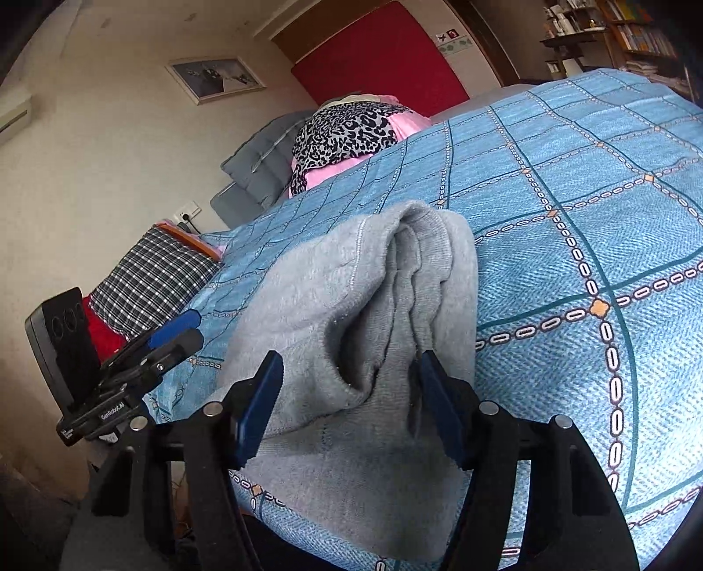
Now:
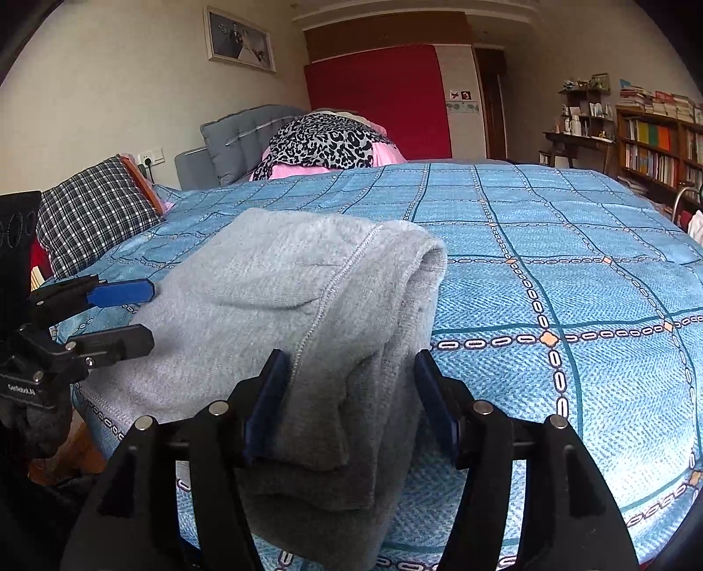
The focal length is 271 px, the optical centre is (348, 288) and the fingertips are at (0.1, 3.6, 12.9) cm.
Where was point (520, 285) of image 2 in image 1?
[563, 246]
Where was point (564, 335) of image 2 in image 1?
[615, 299]
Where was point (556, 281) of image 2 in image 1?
[600, 227]
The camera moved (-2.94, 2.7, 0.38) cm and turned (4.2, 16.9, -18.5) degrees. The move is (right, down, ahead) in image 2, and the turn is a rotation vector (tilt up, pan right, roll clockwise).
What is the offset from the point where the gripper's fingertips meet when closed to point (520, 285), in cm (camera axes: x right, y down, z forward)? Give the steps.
In image 1: (563, 246)
Lens distortion: too large to triangulate
Depth by eye ≈ 18.1 cm
Right of the camera ≈ 13.4 cm
Down from the camera ≈ -0.2 cm
Offset = (right, down, depth) - fingertips = (13.4, -0.2, 18.1) - (0.1, 3.6, 12.9) = (13.3, -3.8, 5.2) cm
Between the fingers? no
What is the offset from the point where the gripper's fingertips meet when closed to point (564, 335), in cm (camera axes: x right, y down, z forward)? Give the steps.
In image 1: (615, 299)
Lens distortion: too large to triangulate
Depth by eye ≈ 12.8 cm
Right of the camera ≈ 13.6 cm
Down from the camera ≈ 3.0 cm
Offset = (right, down, depth) - fingertips = (13.6, 3.0, 12.8) - (0.1, 3.6, 12.9) = (13.5, -0.6, -0.1) cm
Between the fingers? no
